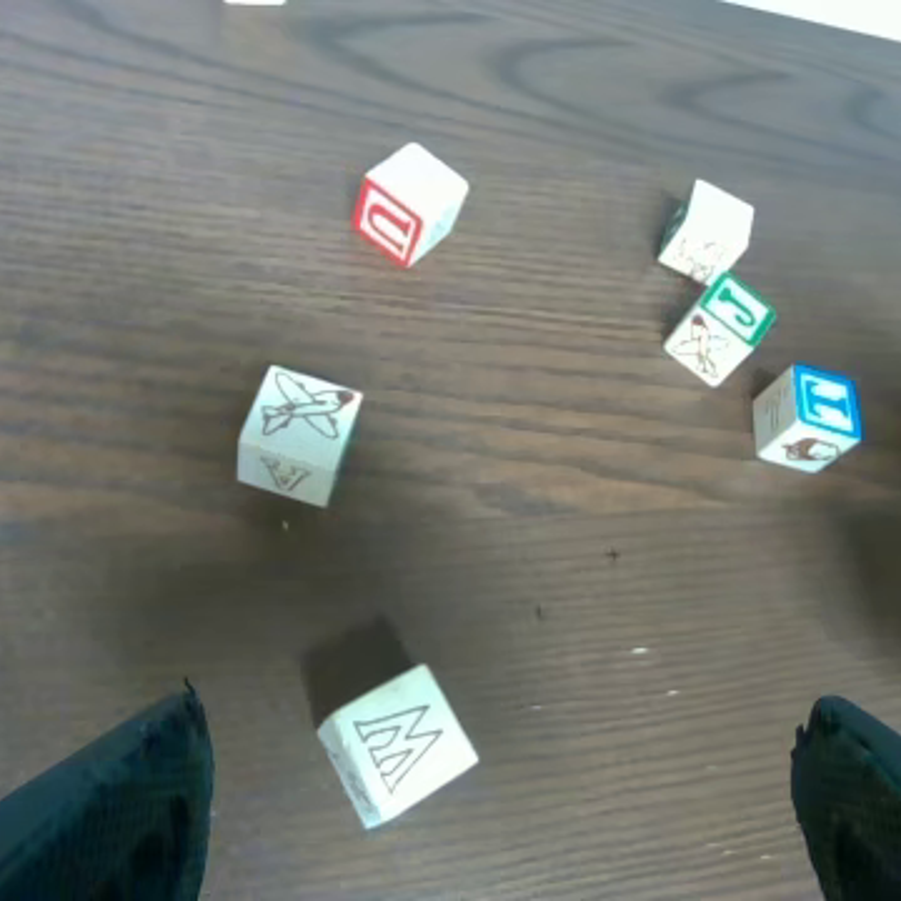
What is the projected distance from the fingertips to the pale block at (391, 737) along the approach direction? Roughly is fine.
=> The fingertips would draw even with the pale block at (391, 737) after a forward move of 9 cm.
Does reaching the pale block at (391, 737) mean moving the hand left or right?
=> Measured against the claw, the pale block at (391, 737) lies left.
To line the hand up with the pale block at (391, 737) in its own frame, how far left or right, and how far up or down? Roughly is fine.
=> In gripper coordinates, pointing the fingers straight at the pale block at (391, 737) calls for a shift of 3 cm to the left and 9 cm down.
